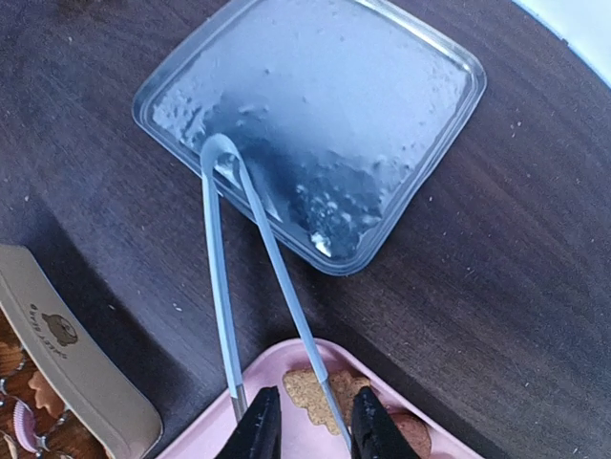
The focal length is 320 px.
**Question:** ok so the point at column 94, row 404 and the square silver metal lid at pixel column 315, row 115, which one is further away from the camera in this shot
Reply in plain English.
**Answer:** The square silver metal lid at pixel column 315, row 115 is the farther one.

**Question:** I'd like the distance from the camera to the point at column 533, row 96. Reply in plain English.
**Answer:** About 203 mm.

**Question:** What is the direct line distance between the point at column 94, row 404 and the square silver metal lid at pixel column 315, row 115? Reply in plain English.
**Answer:** Around 212 mm.

**Question:** Out of the point at column 543, row 39 and the point at column 516, row 303, which one is the farther away? Reply in plain English.
**Answer:** The point at column 543, row 39 lies farther out.

**Question:** The point at column 436, row 21 is how far from the camera? Reply in plain English.
**Answer:** 210 mm.

**Question:** Can you tell how far the point at column 316, row 264 is from the camera? Reply in plain English.
**Answer:** It's 178 mm away.

**Question:** Guess how far the point at column 555, row 424 is from the lens. Reply in plain English.
**Answer:** The camera is 167 mm from the point at column 555, row 424.

